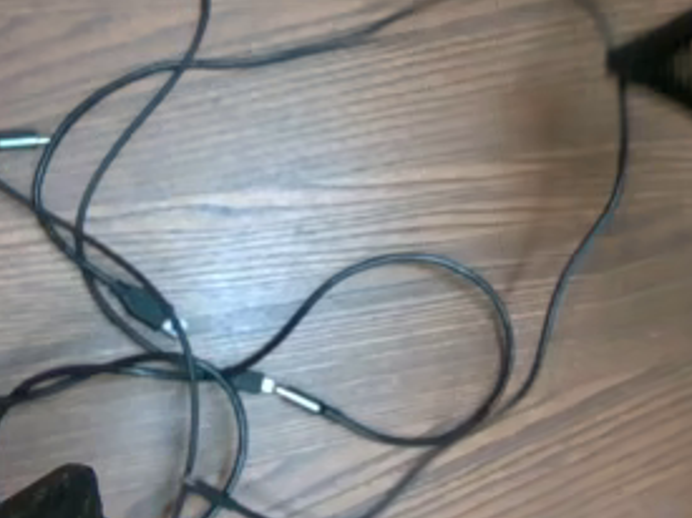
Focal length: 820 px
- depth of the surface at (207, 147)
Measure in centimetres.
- 50.9 cm.
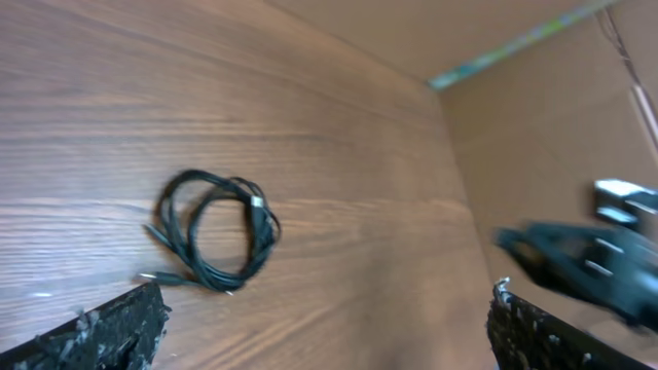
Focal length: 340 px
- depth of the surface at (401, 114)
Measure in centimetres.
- 85.4 cm.
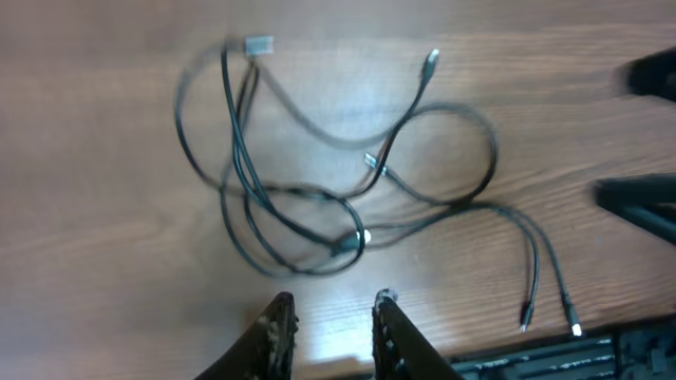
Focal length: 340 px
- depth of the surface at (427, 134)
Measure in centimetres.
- 38.8 cm.
